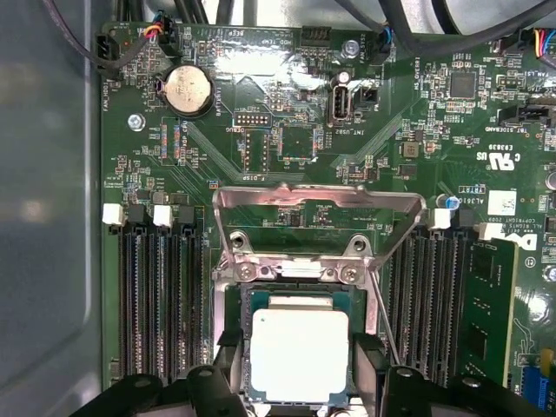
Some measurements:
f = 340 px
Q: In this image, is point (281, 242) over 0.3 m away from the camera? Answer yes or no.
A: no
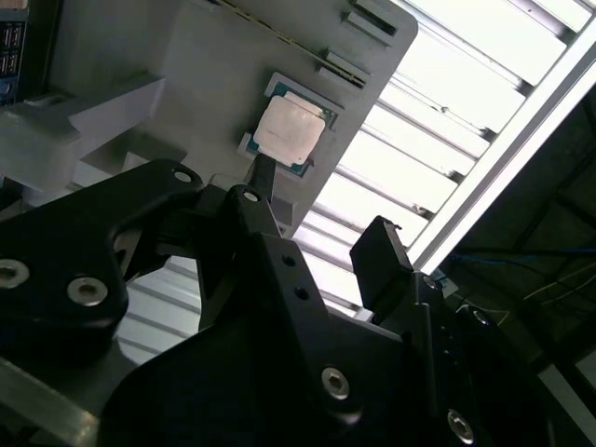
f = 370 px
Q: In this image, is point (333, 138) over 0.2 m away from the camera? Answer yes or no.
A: yes
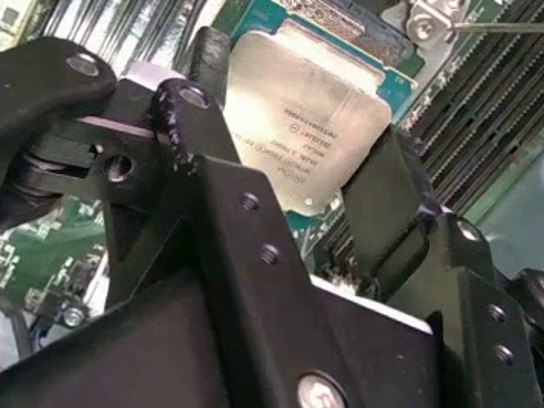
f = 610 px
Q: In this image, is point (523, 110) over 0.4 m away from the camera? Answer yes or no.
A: no
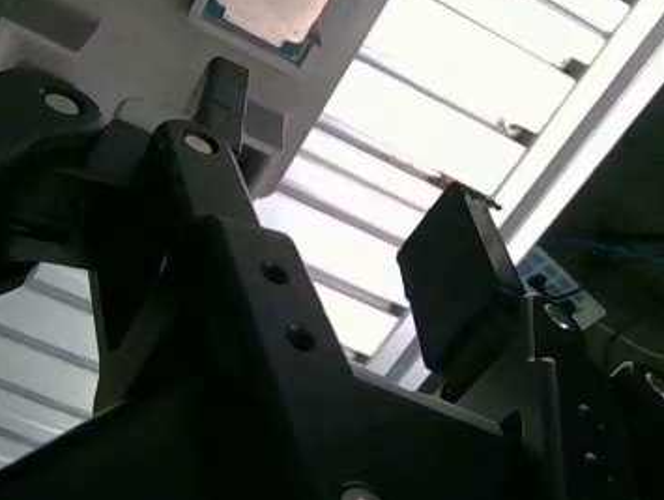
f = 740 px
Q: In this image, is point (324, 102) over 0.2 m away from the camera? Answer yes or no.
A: yes
